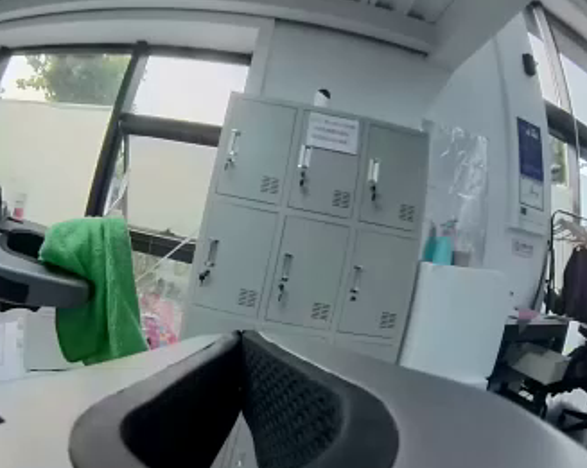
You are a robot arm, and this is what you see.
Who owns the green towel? Can't tell from the photo.
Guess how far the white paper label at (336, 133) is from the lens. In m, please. 1.11
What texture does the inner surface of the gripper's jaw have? A bumpy, textured grid.
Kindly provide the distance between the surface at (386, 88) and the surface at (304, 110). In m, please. 0.90
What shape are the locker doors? Rectangular.
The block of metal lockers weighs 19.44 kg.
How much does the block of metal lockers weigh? The block of metal lockers weighs 19.44 kg.
